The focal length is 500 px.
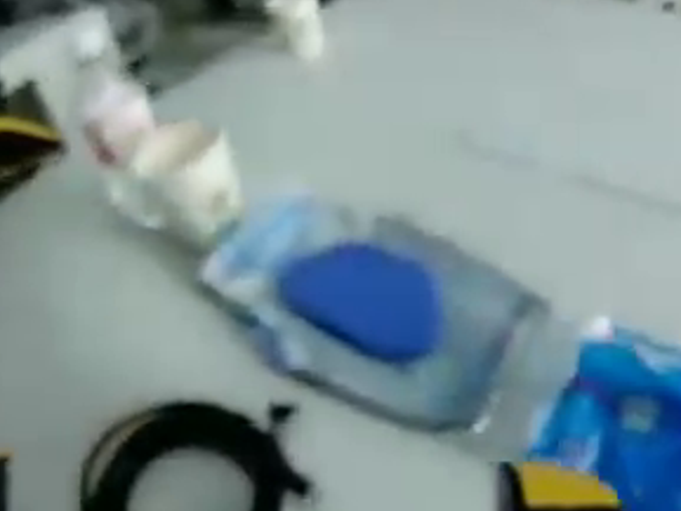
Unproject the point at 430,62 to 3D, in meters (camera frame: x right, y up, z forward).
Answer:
(0.118, 0.235, 0.582)

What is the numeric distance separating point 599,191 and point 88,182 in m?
0.50

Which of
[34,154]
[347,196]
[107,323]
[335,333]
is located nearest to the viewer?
[34,154]

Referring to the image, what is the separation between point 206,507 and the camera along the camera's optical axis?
0.721 ft

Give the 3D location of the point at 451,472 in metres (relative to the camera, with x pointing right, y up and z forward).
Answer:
(0.057, -0.103, 0.221)

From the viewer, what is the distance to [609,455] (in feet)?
0.65

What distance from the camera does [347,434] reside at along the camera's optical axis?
24.5 centimetres

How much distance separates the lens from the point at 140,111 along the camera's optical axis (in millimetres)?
357

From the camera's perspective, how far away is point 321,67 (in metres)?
0.62

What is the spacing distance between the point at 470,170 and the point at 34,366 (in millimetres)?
369

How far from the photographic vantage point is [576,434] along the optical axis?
0.21 metres

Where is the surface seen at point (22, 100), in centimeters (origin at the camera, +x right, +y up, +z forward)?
(-113.4, 57.6, 148.9)

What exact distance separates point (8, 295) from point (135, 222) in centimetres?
13.6

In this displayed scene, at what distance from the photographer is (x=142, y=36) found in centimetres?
223.8

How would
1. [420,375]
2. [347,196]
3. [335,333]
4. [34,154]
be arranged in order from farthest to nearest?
1. [347,196]
2. [335,333]
3. [420,375]
4. [34,154]

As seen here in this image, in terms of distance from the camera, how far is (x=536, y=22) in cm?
65.3

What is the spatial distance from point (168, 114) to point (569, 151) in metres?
0.47

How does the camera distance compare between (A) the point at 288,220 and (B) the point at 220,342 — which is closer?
(B) the point at 220,342

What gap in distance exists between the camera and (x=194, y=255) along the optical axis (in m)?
0.37

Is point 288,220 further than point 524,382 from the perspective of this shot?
Yes

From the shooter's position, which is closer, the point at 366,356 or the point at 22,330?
the point at 366,356

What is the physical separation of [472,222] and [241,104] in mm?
343

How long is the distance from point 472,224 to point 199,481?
0.801 ft
